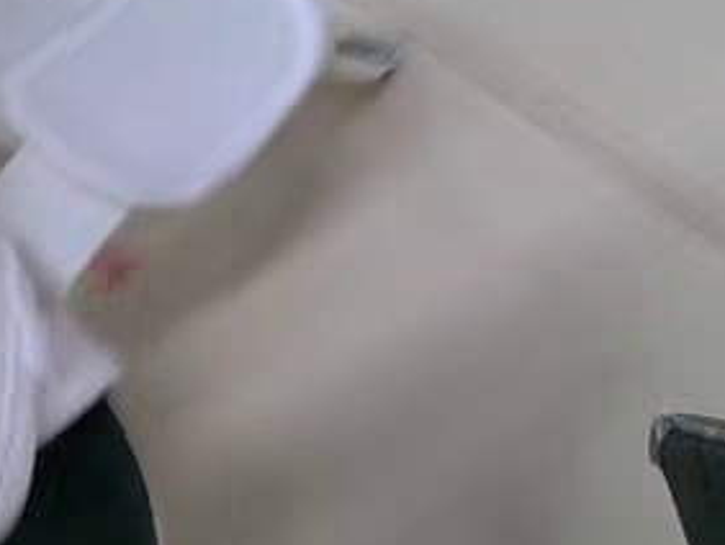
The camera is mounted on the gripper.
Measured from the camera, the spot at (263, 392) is 0.242 m away.
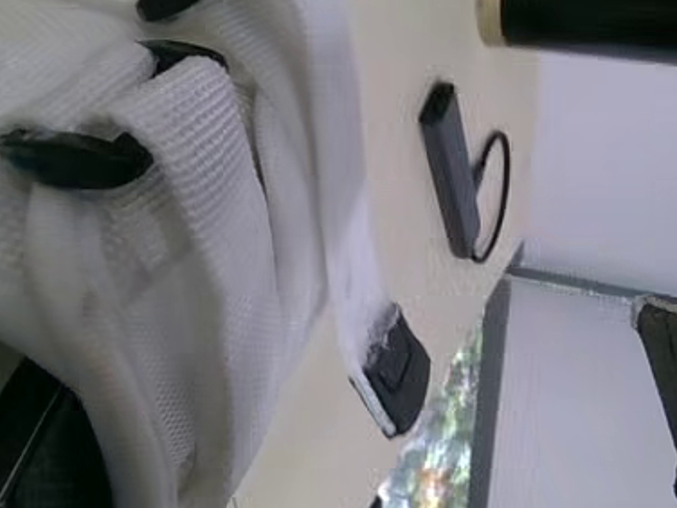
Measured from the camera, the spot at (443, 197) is 0.433 m away.
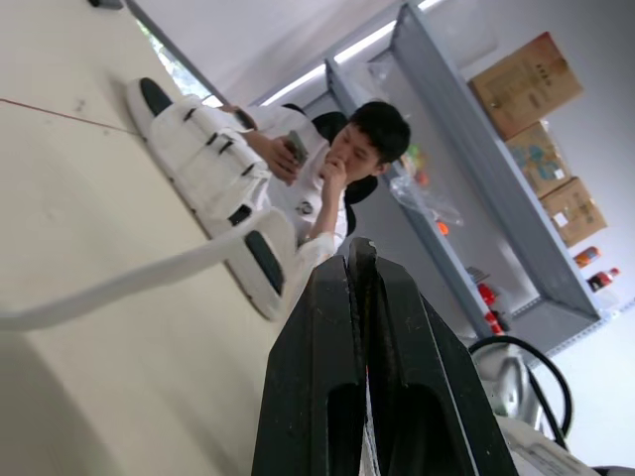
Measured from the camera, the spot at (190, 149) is 0.331 m away.
